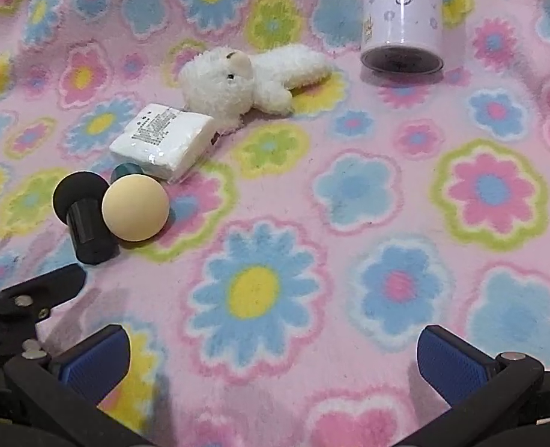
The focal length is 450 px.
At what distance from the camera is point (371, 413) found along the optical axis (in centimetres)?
16.6

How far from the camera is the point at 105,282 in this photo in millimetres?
232

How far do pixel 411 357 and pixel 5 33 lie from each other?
49.9 centimetres

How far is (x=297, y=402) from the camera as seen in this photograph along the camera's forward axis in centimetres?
17.4

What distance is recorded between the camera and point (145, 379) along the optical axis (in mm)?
187

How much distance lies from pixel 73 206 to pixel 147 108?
9.4 centimetres

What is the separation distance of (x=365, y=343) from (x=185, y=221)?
12.5 cm

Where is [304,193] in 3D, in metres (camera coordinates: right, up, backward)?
(0.017, 0.017, -0.255)

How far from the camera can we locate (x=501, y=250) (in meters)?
0.20

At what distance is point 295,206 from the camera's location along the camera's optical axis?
248 millimetres

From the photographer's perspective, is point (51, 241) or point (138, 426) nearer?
point (138, 426)

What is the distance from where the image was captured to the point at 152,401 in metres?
0.18

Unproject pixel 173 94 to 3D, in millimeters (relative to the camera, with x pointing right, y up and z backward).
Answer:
(-86, 109, -363)

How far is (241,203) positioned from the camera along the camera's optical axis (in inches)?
10.13

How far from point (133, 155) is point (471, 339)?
22.2 cm

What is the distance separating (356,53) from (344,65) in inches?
0.73

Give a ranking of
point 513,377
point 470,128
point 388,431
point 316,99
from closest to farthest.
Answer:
1. point 513,377
2. point 388,431
3. point 470,128
4. point 316,99

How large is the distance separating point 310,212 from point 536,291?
0.12 meters

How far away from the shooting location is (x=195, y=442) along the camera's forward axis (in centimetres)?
16.9

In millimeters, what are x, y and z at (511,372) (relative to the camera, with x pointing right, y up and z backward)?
(49, -31, -80)

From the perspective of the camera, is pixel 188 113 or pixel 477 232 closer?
pixel 477 232

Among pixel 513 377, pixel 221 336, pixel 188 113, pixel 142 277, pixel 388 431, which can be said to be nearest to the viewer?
pixel 513 377

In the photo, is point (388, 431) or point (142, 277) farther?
point (142, 277)
